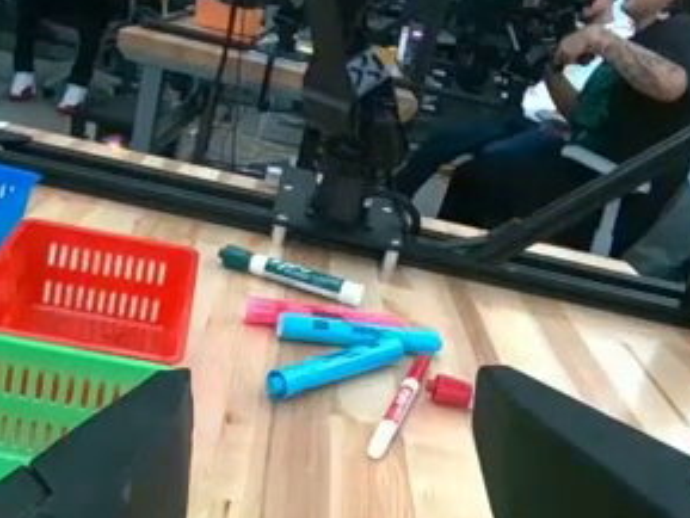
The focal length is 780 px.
How far does the table at (x=302, y=442) sit from pixel (x=395, y=447)? approx 6 cm
distance pixel (x=328, y=89) and pixel (x=130, y=385) Best guess: 39 cm.
Could you estimate how far the table at (x=302, y=442) is from the camera? The camera is 43 cm from the table at (x=302, y=442).
Work out how far pixel (x=130, y=385) is from the camera's viewpoint. That's 35 cm.
Give me the depth of pixel (x=259, y=473). The depth is 39 cm.
Report the depth value at pixel (x=383, y=175). Approximately 71 cm.
Has pixel (x=328, y=89) got more than 32 cm of space between it and the camera? Reply YES or NO. YES
